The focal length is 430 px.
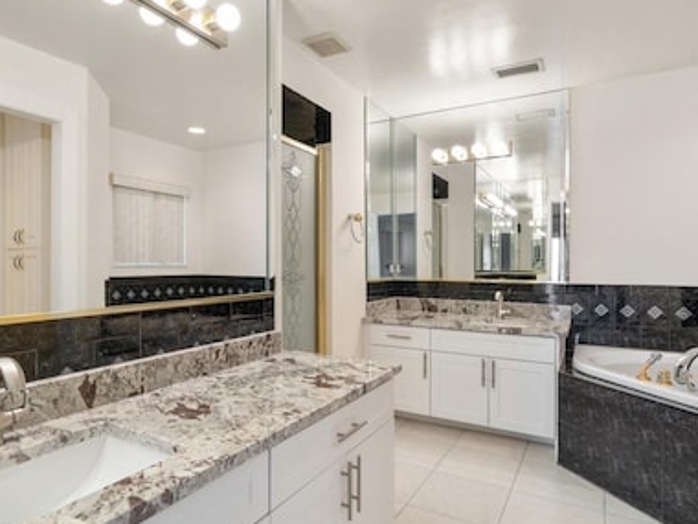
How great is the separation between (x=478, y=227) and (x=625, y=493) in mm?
2138

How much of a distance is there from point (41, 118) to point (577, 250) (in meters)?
3.37

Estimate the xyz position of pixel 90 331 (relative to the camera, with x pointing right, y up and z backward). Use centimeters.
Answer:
(-76, -21, -122)

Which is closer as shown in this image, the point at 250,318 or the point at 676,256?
the point at 250,318

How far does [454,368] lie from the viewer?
3073 mm

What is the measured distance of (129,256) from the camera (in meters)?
1.36

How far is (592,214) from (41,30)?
3.40 metres

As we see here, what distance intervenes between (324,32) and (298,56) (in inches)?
7.9

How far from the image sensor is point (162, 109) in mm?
1504

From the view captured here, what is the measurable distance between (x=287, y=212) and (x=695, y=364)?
277cm

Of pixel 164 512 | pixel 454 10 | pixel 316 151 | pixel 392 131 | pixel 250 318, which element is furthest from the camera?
pixel 392 131

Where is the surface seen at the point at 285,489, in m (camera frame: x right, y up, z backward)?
(-0.17, -0.60, -1.09)

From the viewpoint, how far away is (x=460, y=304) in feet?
12.2

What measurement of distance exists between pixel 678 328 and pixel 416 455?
201cm

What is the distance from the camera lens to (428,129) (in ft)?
12.7

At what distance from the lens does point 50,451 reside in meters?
0.95

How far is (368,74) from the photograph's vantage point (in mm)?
2987

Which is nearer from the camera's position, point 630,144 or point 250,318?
point 250,318

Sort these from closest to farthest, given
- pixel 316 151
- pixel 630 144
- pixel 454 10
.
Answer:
pixel 454 10 < pixel 316 151 < pixel 630 144

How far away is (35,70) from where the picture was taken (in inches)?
44.0

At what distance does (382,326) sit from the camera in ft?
10.8

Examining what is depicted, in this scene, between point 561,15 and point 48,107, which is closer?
point 48,107

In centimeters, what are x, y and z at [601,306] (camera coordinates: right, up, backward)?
(184, -34, -327)
